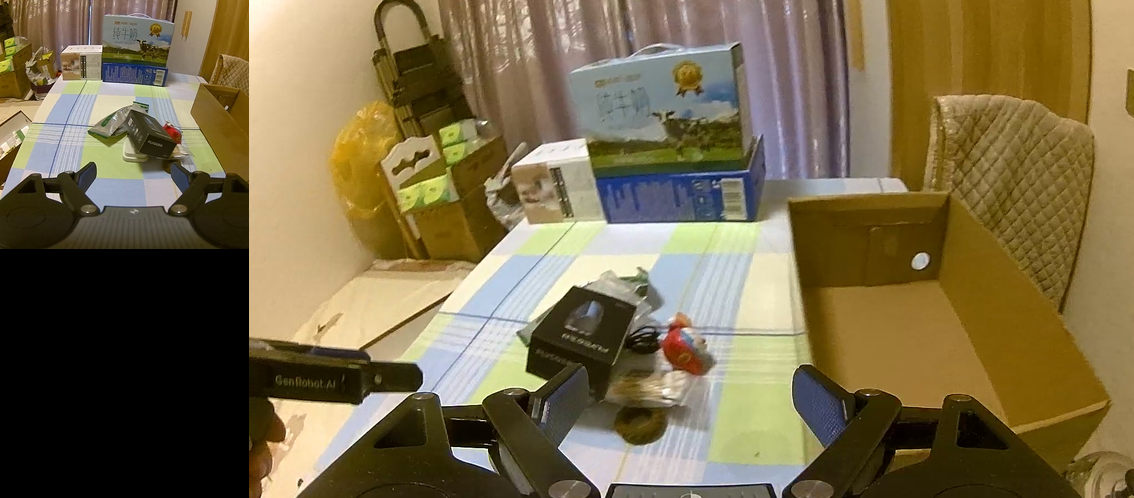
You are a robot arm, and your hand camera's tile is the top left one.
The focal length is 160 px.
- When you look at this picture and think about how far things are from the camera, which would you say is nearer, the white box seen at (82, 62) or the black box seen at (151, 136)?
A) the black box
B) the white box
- A
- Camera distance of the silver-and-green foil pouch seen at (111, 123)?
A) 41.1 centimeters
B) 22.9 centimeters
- A
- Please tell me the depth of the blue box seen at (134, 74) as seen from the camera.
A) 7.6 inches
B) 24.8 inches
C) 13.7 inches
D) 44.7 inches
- B
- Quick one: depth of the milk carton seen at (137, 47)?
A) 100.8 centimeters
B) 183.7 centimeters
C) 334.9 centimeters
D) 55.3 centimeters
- D
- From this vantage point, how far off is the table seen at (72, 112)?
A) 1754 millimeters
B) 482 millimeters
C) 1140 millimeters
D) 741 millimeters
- B
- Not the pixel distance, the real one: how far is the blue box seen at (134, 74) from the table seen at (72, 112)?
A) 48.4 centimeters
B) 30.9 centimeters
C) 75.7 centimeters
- B
